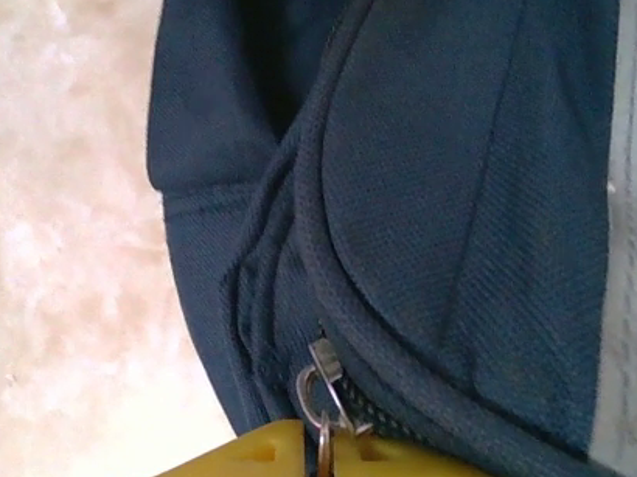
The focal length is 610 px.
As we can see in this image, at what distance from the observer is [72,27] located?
0.24 m

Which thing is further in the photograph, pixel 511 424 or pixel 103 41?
pixel 103 41

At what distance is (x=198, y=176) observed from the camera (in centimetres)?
15.5

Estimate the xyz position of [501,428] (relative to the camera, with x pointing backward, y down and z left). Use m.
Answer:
(-0.076, 0.023, -0.022)

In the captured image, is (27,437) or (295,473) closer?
(295,473)

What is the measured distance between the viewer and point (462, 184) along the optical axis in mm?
96

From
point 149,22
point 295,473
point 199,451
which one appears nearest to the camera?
point 295,473

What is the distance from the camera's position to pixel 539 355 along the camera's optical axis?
0.268ft

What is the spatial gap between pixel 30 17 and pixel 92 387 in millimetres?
156

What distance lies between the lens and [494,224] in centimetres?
9.2

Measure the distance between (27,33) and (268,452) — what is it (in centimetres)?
22.8

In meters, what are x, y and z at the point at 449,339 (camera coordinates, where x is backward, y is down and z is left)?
(-0.084, 0.014, -0.018)

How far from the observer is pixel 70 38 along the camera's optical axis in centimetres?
23.8

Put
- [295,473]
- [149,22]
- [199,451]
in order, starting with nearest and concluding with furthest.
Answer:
[295,473], [199,451], [149,22]

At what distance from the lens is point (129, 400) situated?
18.9 centimetres

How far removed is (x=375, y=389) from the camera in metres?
0.09

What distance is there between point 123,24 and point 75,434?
15.1cm

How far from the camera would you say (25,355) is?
0.665 feet

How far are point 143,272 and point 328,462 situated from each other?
0.449 feet

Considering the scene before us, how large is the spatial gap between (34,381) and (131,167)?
0.258 ft

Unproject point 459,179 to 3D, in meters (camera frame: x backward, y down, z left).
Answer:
(-0.096, -0.009, -0.022)
